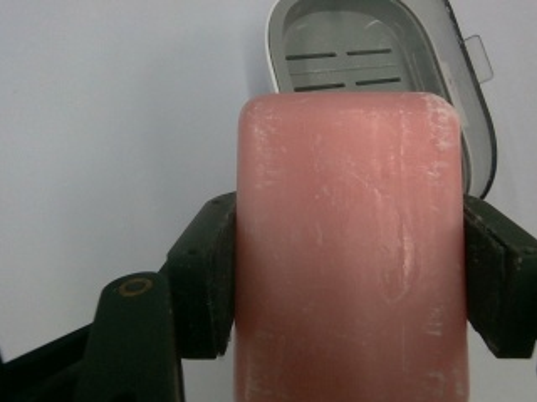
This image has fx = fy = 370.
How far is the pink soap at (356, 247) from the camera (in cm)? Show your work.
Physical size ≈ 5.1 cm
Edge pixels: (237, 247), (462, 247)
Apparent size = 462 - 237 = 225 px
Distance from the camera = focal length · physical size / apparent size = 370 · 5.1 / 225 = 8.4 cm
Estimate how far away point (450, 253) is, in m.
0.08
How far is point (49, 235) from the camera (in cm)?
19.7
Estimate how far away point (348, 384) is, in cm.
7.8
